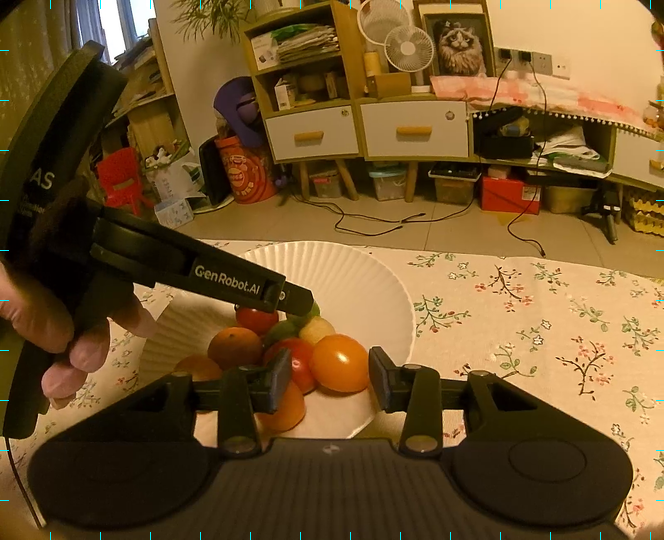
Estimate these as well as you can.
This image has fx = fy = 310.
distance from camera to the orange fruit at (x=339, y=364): 15.9 cm
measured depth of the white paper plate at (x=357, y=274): 25.3 cm
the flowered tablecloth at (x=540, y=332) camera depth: 19.7 cm
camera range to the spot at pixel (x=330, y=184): 123.3 cm
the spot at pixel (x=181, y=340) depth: 23.6 cm
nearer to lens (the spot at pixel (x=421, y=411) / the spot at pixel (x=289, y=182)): the spot at pixel (x=421, y=411)
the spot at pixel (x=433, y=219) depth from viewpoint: 101.3 cm
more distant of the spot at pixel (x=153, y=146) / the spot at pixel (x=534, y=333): the spot at pixel (x=153, y=146)
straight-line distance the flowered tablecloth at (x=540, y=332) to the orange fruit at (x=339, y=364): 16.3 cm
